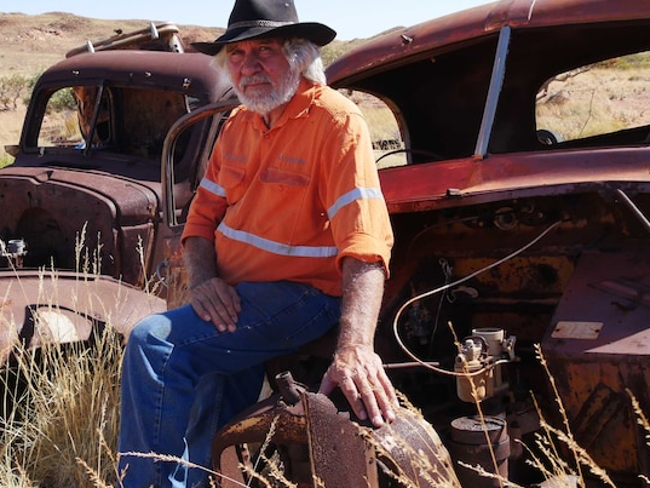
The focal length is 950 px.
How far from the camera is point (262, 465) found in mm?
3419

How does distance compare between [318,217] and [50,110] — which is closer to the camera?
[318,217]

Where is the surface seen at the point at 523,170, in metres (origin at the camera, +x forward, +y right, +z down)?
(3.30, 0.68, -0.25)

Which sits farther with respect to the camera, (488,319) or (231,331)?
(488,319)

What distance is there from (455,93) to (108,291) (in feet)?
6.93

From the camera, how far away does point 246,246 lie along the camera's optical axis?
328 cm

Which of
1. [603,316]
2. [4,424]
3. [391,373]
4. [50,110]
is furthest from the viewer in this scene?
[50,110]

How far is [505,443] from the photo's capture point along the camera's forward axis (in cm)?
277

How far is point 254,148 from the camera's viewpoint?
10.9 ft

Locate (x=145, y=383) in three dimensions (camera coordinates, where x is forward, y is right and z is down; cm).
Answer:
(293, -56, 43)

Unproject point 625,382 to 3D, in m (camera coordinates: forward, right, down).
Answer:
(2.67, 0.83, 0.38)

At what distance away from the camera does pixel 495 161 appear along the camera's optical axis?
3.44 metres

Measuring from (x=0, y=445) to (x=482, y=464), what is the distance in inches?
91.7

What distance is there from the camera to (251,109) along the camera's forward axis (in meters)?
3.30

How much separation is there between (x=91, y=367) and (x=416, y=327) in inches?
73.6

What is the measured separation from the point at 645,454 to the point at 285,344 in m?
1.16

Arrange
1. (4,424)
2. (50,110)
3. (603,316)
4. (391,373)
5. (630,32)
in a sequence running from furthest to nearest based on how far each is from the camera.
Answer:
(50,110) > (630,32) > (4,424) > (391,373) > (603,316)

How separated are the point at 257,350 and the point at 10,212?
345cm

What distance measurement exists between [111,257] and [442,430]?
2939 millimetres

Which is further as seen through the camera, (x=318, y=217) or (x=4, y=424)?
(x=4, y=424)

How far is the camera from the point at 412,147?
207 inches

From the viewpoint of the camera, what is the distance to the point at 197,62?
5.99m

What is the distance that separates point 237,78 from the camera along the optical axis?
3.32 metres
